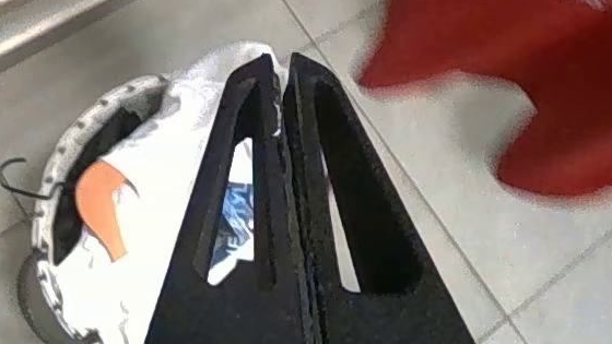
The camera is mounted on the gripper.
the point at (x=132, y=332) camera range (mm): 781
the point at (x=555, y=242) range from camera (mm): 1329
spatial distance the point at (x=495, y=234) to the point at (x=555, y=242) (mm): 112
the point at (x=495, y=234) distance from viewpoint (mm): 1303
